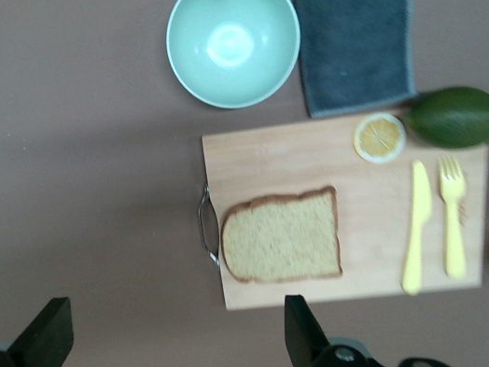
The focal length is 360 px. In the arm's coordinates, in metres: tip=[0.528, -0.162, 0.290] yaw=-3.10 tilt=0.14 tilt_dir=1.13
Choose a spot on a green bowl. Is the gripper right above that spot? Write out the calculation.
Green bowl: at (232, 39)
Going straight down, the gripper lands at: (206, 162)
Error right in the image ≈ 0.031 m
Error up in the image ≈ 0.141 m
Image right, in the arm's axes = (cos(yaw), sin(yaw)) = (cos(-3.10), sin(-3.10)) = (-0.999, -0.042)
Image up, in the arm's axes = (-sin(yaw), cos(yaw)) = (0.042, -0.999)
Move = error right × image right + error up × image up = 0.031 × (-0.999, -0.042) + 0.141 × (0.042, -0.999) = (-0.025, -0.142) m
Target = tip + move = (0.528, -0.162) + (-0.025, -0.142) = (0.503, -0.304) m
Length of the move = √((-0.025)² + (-0.142)²) = 0.144 m
Lined up (within 0.02 m)? 0.144 ≥ 0.02, so no
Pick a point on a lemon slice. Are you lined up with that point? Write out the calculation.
Lemon slice: at (380, 135)
Going straight down, the gripper lands at: (206, 162)
Error right in the image ≈ 0.202 m
Error up in the image ≈ 0.033 m
Image right, in the arm's axes = (cos(yaw), sin(yaw)) = (cos(-3.10), sin(-3.10)) = (-0.999, -0.042)
Image up, in the arm's axes = (-sin(yaw), cos(yaw)) = (0.042, -0.999)
Move = error right × image right + error up × image up = 0.202 × (-0.999, -0.042) + 0.033 × (0.042, -0.999) = (-0.200, -0.041) m
Target = tip + move = (0.528, -0.162) + (-0.200, -0.041) = (0.328, -0.203) m
Length of the move = √((-0.200)² + (-0.041)²) = 0.204 m
Lined up (within 0.02 m)? 0.204 ≥ 0.02, so no
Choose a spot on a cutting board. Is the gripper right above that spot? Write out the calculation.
Cutting board: at (299, 158)
Going straight down, the gripper lands at: (206, 162)
Error right in the image ≈ 0.110 m
Error up in the image ≈ 0.005 m
Image right, in the arm's axes = (cos(yaw), sin(yaw)) = (cos(-3.10), sin(-3.10)) = (-0.999, -0.042)
Image up, in the arm's axes = (-sin(yaw), cos(yaw)) = (0.042, -0.999)
Move = error right × image right + error up × image up = 0.110 × (-0.999, -0.042) + 0.005 × (0.042, -0.999) = (-0.110, -0.010) m
Target = tip + move = (0.528, -0.162) + (-0.110, -0.010) = (0.418, -0.172) m
Length of the move = √((-0.110)² + (-0.010)²) = 0.110 m
Lined up (within 0.02 m)? 0.110 ≥ 0.02, so no
